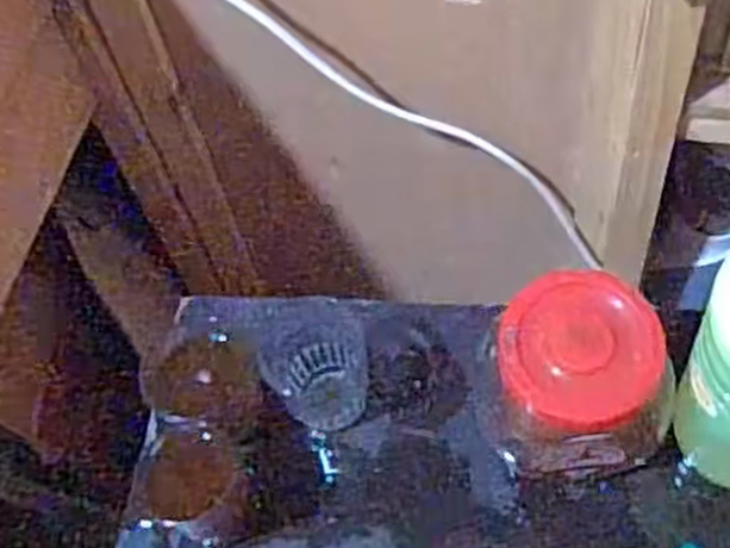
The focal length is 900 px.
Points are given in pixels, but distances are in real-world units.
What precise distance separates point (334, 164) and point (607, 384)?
0.59 metres

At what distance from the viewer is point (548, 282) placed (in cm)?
57.9

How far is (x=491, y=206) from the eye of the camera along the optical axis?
108.5 cm

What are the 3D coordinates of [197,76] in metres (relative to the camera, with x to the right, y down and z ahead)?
(-0.174, -0.213, 0.992)

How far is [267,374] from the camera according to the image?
711 millimetres

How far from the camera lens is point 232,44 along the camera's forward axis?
0.97 m

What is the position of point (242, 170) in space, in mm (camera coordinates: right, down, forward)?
(-138, -124, 1093)

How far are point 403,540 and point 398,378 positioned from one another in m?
0.12

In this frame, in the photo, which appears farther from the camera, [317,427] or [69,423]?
[69,423]

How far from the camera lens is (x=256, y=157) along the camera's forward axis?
3.551 feet

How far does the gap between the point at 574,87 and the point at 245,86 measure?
360mm

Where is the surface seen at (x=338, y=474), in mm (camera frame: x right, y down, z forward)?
(-14, 144, 695)

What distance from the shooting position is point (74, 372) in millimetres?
982

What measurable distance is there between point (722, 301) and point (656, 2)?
1.177 ft

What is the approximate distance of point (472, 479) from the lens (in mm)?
675

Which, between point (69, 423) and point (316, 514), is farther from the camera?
point (69, 423)

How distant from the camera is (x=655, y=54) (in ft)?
2.63

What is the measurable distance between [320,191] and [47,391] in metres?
0.36

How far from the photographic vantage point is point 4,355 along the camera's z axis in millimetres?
906

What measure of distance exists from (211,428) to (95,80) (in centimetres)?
43.5

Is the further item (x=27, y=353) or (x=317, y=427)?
(x=27, y=353)
